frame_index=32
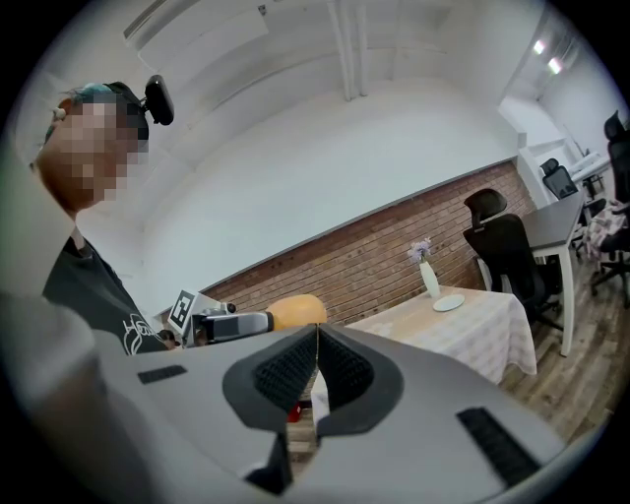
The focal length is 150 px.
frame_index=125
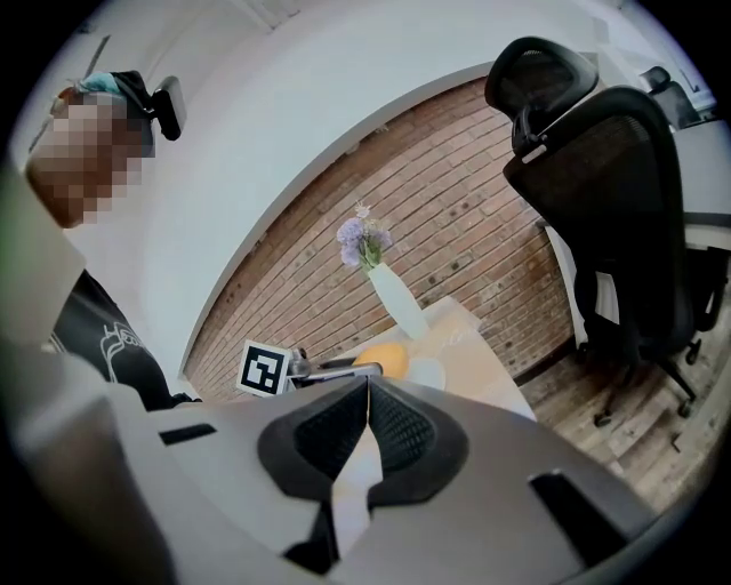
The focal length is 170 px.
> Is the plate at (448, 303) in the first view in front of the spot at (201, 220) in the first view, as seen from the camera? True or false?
True
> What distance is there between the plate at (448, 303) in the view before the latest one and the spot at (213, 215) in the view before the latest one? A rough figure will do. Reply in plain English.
The direct distance between the plate at (448, 303) in the view before the latest one and the spot at (213, 215) in the view before the latest one works out to 2.0 m.
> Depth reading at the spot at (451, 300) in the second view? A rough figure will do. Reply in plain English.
From the lens, the spot at (451, 300) in the second view is about 0.5 m away.
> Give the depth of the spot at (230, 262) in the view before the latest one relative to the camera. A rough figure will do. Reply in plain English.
In camera coordinates, the spot at (230, 262) in the view before the latest one has a depth of 1.2 m.
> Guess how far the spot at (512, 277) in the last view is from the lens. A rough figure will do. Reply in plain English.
From the lens, the spot at (512, 277) in the last view is about 0.6 m away.
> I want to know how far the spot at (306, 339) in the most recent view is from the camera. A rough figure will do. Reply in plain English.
Measured from the camera, the spot at (306, 339) in the most recent view is 0.9 m away.
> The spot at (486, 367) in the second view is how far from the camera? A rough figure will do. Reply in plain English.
The depth at the spot at (486, 367) in the second view is 0.2 m.
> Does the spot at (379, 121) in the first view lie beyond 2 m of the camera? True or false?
False
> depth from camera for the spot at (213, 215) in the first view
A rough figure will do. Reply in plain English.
By my estimate, the spot at (213, 215) in the first view is 1.4 m from the camera.
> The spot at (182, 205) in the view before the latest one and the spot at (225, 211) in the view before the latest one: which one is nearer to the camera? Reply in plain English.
Weighing the spot at (182, 205) in the view before the latest one against the spot at (225, 211) in the view before the latest one for camera distance, the nearer is the spot at (225, 211) in the view before the latest one.
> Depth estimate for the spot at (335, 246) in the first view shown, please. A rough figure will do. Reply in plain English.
Measured from the camera, the spot at (335, 246) in the first view shown is 1.2 m away.
